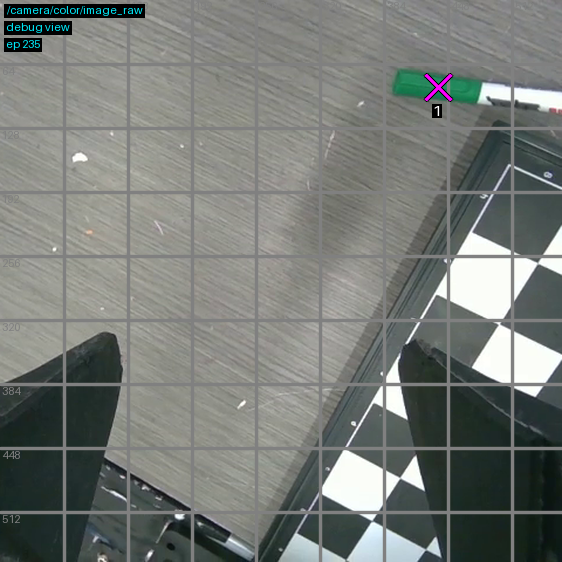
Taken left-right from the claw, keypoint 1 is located 86 millimetres right.
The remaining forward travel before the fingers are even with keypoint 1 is 149 millimetres.
